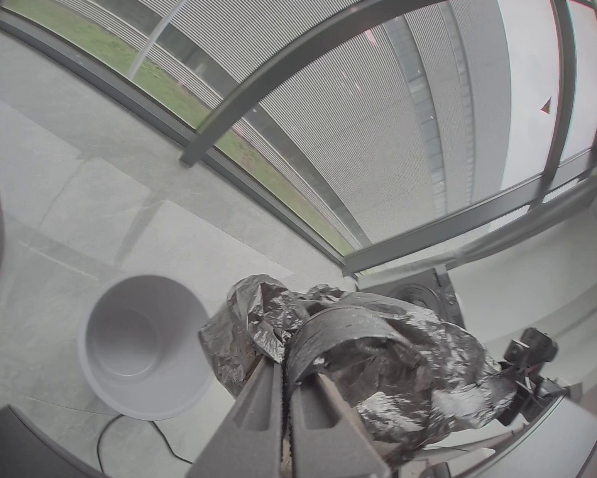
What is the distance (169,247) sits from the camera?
54.8cm

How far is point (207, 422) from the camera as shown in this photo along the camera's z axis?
0.40m

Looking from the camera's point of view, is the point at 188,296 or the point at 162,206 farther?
the point at 162,206

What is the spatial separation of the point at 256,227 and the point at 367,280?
51.62 inches

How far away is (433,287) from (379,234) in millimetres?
589

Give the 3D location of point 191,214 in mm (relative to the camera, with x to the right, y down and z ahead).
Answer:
(-383, -90, 663)

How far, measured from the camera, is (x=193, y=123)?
0.72 metres

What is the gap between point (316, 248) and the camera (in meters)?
1.46

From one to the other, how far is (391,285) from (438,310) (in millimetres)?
452

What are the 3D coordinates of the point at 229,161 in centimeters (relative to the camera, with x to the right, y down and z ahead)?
(-31.8, -36.7, 87.6)

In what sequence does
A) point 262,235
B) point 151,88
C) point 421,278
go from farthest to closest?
point 421,278
point 262,235
point 151,88

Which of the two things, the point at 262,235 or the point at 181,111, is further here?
the point at 262,235

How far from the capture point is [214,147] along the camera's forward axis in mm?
810

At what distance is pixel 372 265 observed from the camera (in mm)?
1632

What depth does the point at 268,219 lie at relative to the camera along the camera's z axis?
1.08m

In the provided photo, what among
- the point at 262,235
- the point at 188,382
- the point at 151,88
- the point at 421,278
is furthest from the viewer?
the point at 421,278

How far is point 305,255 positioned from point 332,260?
0.42 metres

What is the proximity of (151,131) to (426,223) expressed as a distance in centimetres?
179.8

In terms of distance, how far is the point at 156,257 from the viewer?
1.642 feet

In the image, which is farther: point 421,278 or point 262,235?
point 421,278

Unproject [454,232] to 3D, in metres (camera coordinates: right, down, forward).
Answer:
(1.177, -0.060, 1.310)

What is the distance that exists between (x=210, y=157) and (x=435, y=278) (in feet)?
5.46

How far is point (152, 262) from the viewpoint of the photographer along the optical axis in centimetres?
48.4
